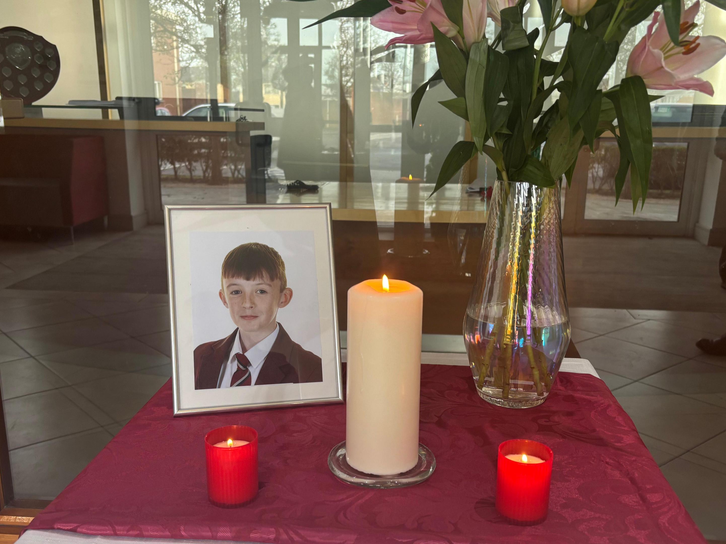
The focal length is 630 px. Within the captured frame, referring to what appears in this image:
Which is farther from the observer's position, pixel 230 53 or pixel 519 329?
pixel 230 53

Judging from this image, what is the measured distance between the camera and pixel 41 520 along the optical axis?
0.52 meters

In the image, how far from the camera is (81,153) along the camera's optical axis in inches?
50.8

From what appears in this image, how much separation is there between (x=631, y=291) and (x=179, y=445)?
95cm

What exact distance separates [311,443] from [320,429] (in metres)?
0.03

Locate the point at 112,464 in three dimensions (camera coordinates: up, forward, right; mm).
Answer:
(-186, 605, -242)

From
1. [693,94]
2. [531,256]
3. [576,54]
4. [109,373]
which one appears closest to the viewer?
[576,54]

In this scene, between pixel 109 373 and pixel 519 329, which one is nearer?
pixel 519 329

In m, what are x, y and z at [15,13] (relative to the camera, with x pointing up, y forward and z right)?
(0.49, 1.18, -0.66)

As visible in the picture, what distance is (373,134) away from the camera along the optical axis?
122 cm

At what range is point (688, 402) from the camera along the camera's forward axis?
1.27m

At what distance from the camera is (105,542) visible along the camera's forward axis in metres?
0.51

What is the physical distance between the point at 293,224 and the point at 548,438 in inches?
14.6

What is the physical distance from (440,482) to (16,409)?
112 cm

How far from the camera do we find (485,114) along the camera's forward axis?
1.97 ft

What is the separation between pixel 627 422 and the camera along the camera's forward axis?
0.71 metres

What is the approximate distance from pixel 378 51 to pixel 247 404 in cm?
75

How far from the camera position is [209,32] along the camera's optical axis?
118cm

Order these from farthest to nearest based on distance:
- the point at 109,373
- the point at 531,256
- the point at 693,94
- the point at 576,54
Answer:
the point at 109,373 → the point at 693,94 → the point at 531,256 → the point at 576,54

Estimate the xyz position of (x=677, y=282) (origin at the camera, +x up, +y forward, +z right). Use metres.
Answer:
(-0.02, 1.22, 0.61)

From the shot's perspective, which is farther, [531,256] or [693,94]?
[693,94]

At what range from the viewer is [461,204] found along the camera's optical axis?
1221mm

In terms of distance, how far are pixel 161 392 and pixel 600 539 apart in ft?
1.68
